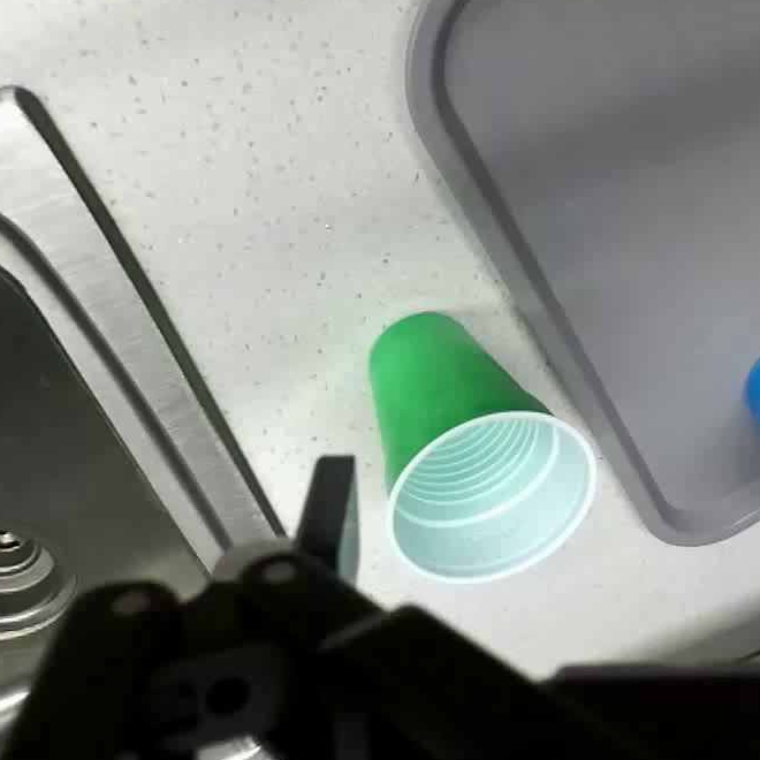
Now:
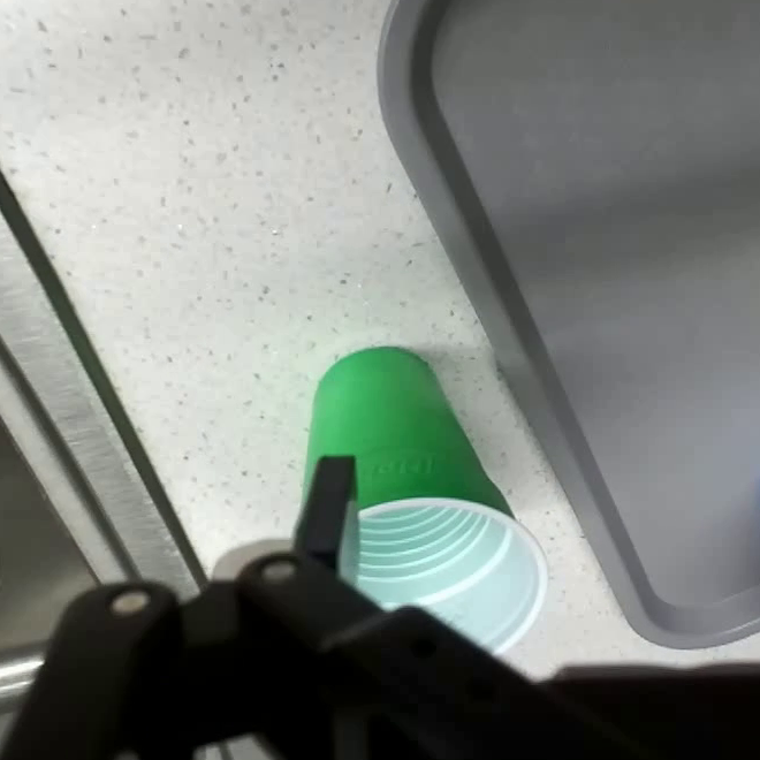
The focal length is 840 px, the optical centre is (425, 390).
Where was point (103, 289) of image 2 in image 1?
[189, 293]
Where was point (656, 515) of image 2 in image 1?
[660, 430]
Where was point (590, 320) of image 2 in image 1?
[589, 268]
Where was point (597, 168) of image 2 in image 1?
[582, 140]
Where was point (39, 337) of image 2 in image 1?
[140, 341]
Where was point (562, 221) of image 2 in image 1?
[559, 187]
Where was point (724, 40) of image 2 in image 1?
[672, 24]
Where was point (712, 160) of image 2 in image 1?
[673, 122]
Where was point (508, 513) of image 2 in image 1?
[560, 420]
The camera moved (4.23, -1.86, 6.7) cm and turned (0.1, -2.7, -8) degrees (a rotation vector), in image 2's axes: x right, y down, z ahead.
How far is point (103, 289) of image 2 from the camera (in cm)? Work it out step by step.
Match in image 1: (189, 293)
Lens distortion: small
With the camera's turn undone = (189, 293) rotated by (-0.1, 2.7, 8) degrees = (247, 267)
Parallax in x = 247 - 103 = 144 px
Pixels from centre = 247 - 425 = -178 px
Depth = (focal length * move right - pixels from centre * move ahead) / parallax = (840 * 4.23 - (-178) * 6.7) / 144 = (3553.2 - (-1192.6)) / 144 = 4745.8 / 144 = 33.0 cm
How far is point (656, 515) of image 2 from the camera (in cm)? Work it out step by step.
Match in image 1: (660, 430)
Lens distortion: small
With the camera's turn undone = (660, 430) rotated by (-0.1, 2.7, 8) degrees = (695, 468)
Parallax in y = 468 - 515 = -47 px
Pixels from centre = 468 - 390 = 78 px
Depth = (focal length * move down - pixels from centre * move ahead) / parallax = (840 * (-1.86) - 78 * 6.7) / (-47) = (-1562.4 - 522.6) / (-47) = -2085 / (-47) = 44.4 cm
